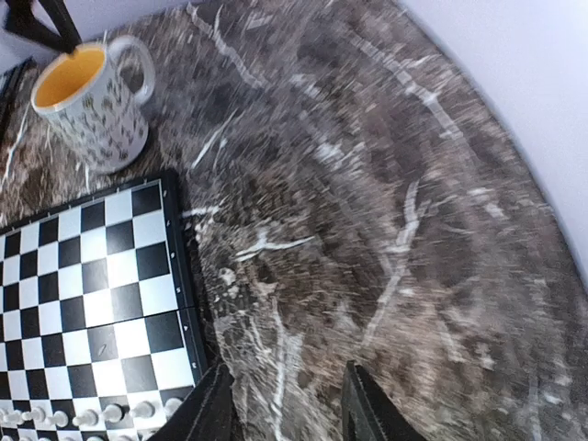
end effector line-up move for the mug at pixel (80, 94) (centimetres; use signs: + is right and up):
-17, 9
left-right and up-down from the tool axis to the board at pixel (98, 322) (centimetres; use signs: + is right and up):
-17, -10
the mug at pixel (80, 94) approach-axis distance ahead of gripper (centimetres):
17
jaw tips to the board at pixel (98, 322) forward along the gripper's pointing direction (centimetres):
11
